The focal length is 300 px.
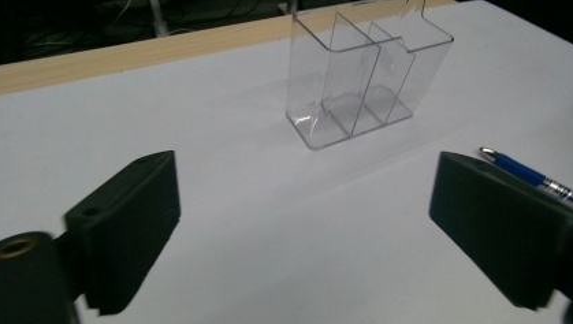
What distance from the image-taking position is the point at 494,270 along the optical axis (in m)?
0.077

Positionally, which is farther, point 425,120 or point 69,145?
point 425,120

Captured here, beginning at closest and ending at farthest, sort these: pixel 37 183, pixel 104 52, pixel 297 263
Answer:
pixel 297 263 < pixel 37 183 < pixel 104 52

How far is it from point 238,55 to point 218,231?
9.17 inches

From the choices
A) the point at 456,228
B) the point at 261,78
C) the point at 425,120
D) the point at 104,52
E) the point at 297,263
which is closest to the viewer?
the point at 456,228

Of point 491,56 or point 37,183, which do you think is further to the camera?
point 491,56

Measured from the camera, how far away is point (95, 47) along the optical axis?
143.1 centimetres

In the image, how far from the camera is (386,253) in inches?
8.47

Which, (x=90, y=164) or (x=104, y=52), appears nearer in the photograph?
(x=90, y=164)

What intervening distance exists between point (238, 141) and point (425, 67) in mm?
176

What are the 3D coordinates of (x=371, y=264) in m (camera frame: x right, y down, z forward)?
(0.060, 0.073, 0.210)

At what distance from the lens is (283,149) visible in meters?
0.272

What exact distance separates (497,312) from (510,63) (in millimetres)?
339

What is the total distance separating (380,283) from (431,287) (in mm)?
35

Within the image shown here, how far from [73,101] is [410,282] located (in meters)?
0.347

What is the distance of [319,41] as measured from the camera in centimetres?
21.0

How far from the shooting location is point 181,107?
0.985ft

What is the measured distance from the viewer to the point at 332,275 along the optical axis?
203 millimetres

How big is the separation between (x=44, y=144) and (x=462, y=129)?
0.399 metres

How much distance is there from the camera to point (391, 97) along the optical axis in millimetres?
266

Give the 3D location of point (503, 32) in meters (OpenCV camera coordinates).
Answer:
(0.326, -0.195, 0.443)

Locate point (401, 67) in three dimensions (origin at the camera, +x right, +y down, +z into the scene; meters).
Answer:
(0.093, -0.076, 0.239)

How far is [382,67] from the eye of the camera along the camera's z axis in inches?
8.99
